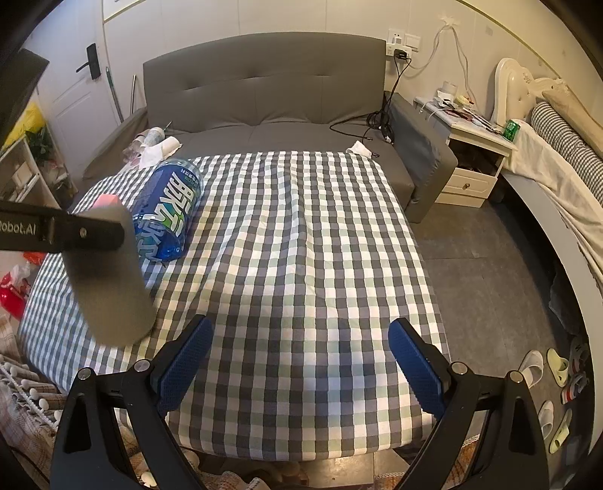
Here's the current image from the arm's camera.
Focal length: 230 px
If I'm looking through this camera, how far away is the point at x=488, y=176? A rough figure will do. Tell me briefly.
About 0.88 metres from the camera.
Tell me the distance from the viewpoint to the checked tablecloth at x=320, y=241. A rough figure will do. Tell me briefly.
Looks like 0.24 metres.
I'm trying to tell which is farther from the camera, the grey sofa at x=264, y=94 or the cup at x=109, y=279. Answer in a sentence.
The grey sofa, it's more distant.
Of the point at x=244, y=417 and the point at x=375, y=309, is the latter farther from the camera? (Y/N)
Y.
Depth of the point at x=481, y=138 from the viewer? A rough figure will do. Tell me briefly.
0.71 metres from the camera.
